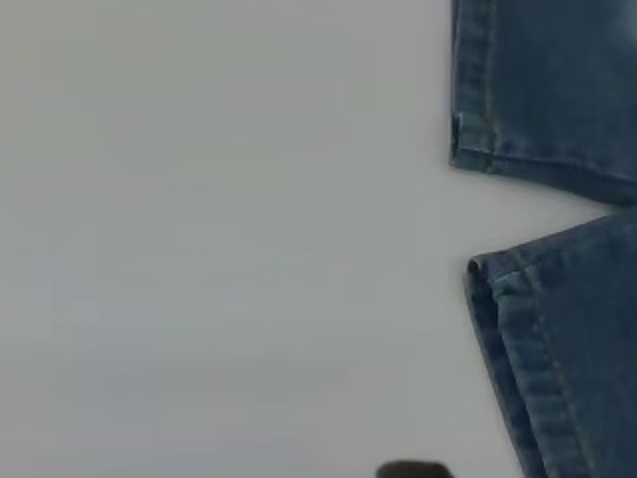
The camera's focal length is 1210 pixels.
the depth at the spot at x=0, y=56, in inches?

23.5 in

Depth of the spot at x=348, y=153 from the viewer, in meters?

0.564 m

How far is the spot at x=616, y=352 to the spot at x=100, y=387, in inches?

8.0 in

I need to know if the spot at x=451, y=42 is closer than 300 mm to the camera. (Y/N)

N

